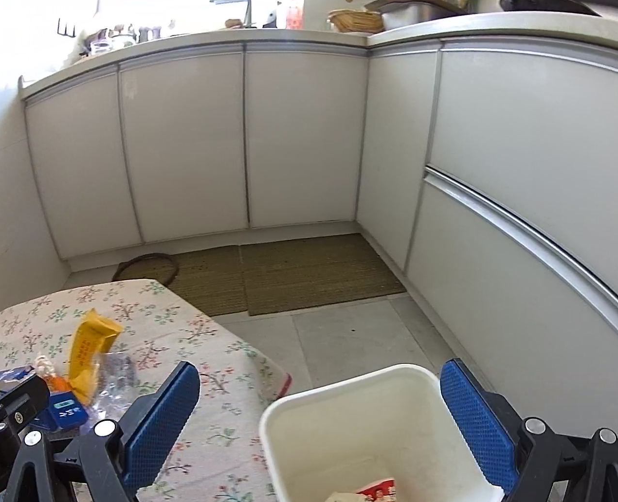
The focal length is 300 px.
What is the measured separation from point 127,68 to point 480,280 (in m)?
1.112

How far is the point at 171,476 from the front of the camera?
21.3cm

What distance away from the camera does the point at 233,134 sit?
0.888m

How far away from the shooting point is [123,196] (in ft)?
2.868

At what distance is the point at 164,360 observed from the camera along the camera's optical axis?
34.9 centimetres

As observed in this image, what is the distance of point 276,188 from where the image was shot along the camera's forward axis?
102.1cm

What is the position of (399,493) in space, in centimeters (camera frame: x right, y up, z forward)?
(15.5, -41.3, 37.3)

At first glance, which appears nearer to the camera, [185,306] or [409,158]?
[185,306]

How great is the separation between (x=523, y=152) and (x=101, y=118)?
1101mm

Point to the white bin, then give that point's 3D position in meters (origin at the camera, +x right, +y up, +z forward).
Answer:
[277,426], at (-0.038, -0.197, 0.295)

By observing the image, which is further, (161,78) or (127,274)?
(127,274)

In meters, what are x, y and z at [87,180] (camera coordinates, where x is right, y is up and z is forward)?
(-0.755, 0.263, 0.803)

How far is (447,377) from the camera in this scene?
9.3cm

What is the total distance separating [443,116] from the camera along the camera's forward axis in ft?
1.894

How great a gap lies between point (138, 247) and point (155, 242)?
0.080 m

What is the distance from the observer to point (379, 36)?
72.0cm

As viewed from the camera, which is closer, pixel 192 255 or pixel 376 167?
pixel 376 167

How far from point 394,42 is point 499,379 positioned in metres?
0.884
